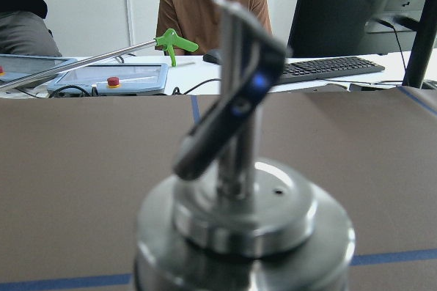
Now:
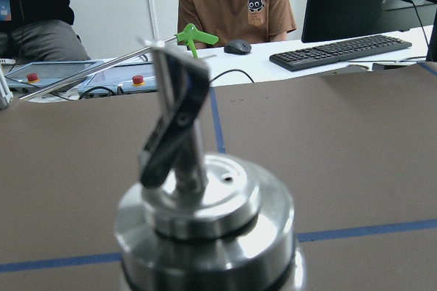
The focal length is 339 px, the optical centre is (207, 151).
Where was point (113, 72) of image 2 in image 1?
[86, 72]
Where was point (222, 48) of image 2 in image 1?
[201, 57]
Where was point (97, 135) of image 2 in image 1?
[68, 138]
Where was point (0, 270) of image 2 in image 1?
out of view
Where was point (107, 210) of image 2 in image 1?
[76, 226]
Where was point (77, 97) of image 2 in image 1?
[46, 95]
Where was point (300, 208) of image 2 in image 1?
hidden
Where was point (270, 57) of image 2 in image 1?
hidden
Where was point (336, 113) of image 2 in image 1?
[321, 132]
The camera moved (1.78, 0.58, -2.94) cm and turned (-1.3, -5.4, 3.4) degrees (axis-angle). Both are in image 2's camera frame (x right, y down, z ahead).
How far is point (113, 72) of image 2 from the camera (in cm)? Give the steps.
Same point in image 1: (86, 72)
Lens distortion: small
With the camera's turn undone = (86, 72) rotated by (1.3, 5.4, -3.4) degrees = (116, 72)
Shift in x = 116 - 113 = 3 px, too small to triangulate
Depth by eye ≈ 101.5 cm
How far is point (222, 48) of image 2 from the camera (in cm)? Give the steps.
Same point in image 1: (201, 57)
Lens distortion: small
With the camera's turn undone = (201, 57) rotated by (1.3, 5.4, -3.4) degrees = (227, 48)
Shift in x = 227 - 222 = 5 px, too small to triangulate
Depth by eye ≈ 125.8 cm
